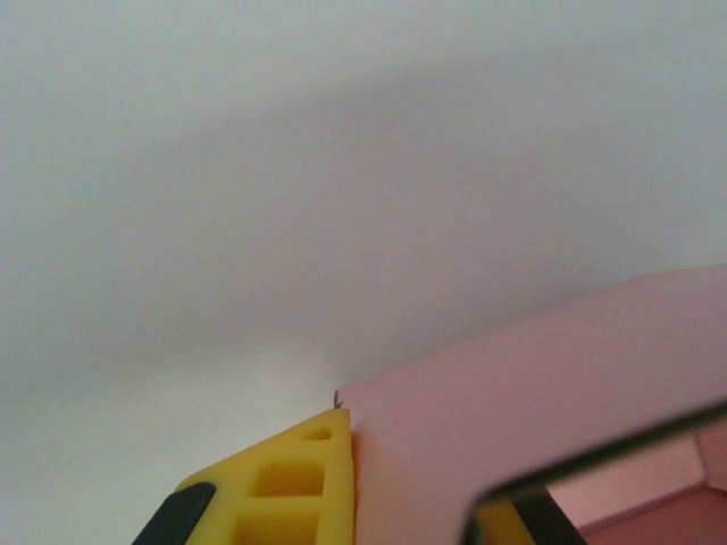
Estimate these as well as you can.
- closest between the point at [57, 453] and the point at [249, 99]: the point at [57, 453]
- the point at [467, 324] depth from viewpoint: 8.8 inches
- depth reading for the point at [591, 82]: 9.8 inches
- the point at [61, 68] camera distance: 9.9 inches
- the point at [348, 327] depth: 8.8 inches
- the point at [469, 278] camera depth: 8.9 inches
